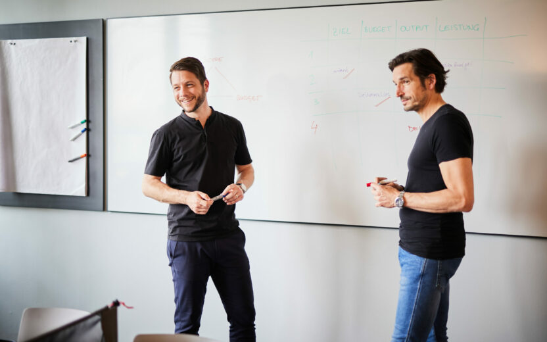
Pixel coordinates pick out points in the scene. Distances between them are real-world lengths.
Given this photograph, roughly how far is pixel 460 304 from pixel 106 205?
225 cm

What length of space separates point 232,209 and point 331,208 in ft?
2.10

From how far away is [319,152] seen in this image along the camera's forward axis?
239 centimetres

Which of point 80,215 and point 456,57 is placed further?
point 80,215

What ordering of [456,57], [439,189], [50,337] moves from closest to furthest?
[50,337] < [439,189] < [456,57]

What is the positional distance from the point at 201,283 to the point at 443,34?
5.81 ft

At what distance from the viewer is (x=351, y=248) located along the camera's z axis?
2391mm

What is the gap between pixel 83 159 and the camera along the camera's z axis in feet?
9.02

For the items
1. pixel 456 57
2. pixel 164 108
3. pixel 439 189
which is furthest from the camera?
pixel 164 108

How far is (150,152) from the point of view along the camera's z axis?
1.98 m

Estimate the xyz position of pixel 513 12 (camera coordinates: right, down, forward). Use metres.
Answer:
(1.22, -0.80, 2.11)

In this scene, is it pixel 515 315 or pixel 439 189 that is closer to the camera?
pixel 439 189

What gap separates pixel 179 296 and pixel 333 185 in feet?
3.40

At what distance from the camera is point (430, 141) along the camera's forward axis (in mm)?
1578

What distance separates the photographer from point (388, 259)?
2350 mm

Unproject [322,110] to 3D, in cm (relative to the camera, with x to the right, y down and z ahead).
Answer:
(28, -34, 237)

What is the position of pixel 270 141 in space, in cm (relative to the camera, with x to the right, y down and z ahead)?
(-2, -17, 246)

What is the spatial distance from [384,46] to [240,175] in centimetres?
106

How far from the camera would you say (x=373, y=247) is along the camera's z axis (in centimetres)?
236

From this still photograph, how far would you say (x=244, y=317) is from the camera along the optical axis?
2.02m

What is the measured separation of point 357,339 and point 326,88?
4.83 ft

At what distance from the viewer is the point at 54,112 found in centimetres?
278
